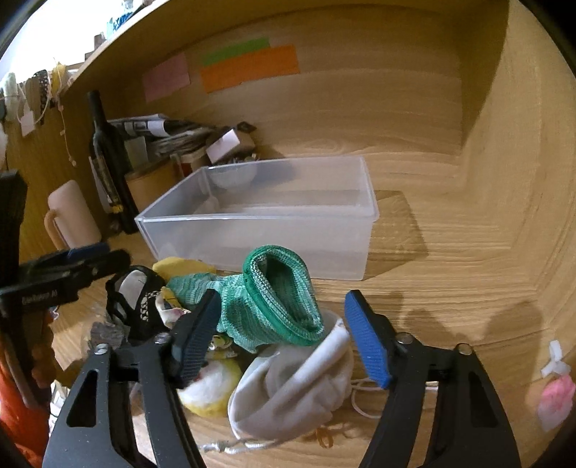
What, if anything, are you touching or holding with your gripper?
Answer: A green cloth item
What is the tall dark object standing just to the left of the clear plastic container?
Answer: It is a dark glass bottle.
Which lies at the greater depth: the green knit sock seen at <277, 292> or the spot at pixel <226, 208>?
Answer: spot at pixel <226, 208>
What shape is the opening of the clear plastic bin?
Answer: Roughly rectangular
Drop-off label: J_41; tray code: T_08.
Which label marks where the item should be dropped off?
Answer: The drop-off label is J_41.
